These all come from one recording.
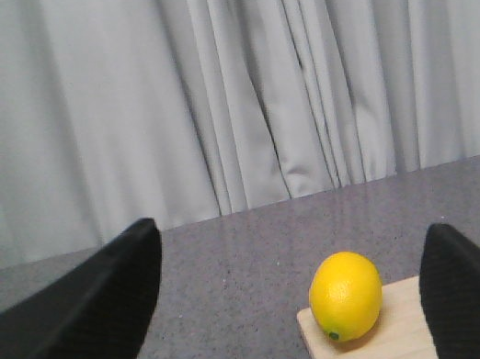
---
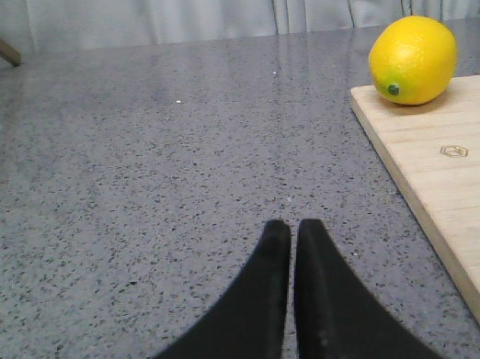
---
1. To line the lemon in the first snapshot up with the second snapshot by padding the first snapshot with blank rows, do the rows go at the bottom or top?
Bottom.
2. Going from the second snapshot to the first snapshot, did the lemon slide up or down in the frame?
Down.
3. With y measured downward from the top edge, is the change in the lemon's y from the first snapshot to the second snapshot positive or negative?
Negative.
